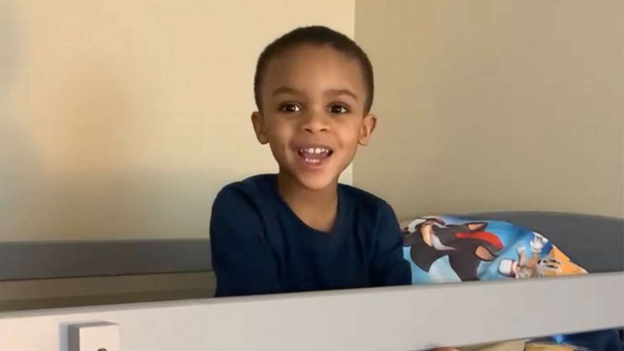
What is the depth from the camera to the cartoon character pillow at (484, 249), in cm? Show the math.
Edges: (411, 278), (585, 269)
Actual span across the view ≈ 20.6 cm
Span in pixels = sqrt((585 - 411)^2 + (278 - 269)^2) = 174 px
Focal length ≈ 870 px
Distance from the camera = focal length * actual span / span in pixels = 870 * 20.6 / 174 = 103.0 cm
